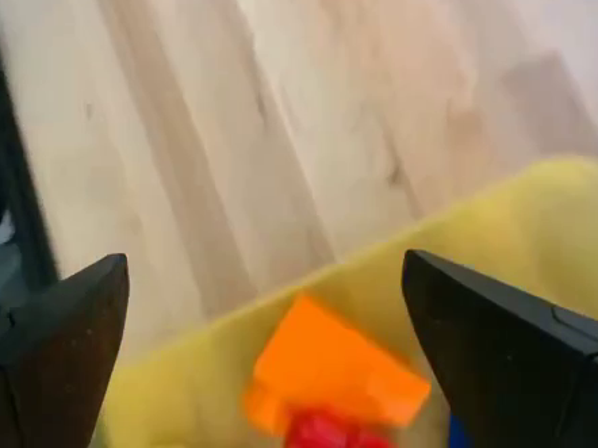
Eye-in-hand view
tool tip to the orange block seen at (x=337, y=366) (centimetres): 9
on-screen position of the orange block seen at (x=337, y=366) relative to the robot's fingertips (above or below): below
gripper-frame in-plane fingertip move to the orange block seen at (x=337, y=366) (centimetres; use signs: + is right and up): (3, -7)
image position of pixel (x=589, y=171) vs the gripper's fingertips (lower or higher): higher
